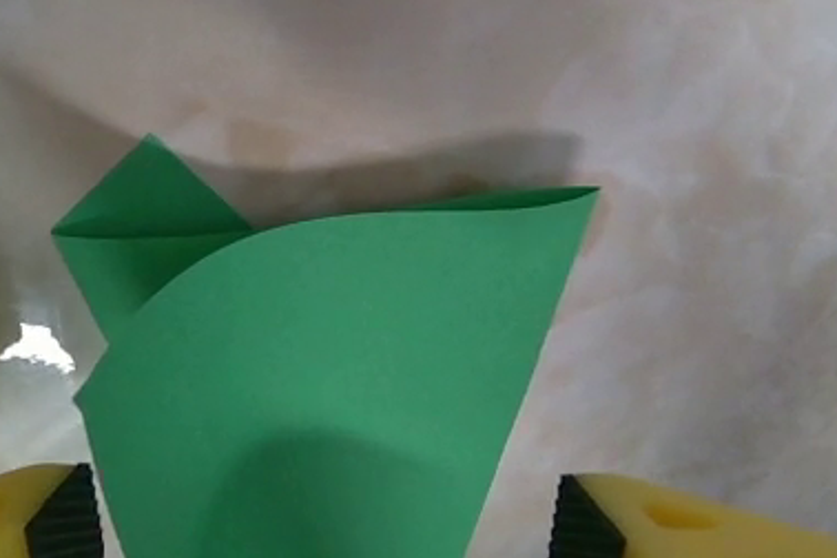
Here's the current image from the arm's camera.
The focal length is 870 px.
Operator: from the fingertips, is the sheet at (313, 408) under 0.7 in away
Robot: no
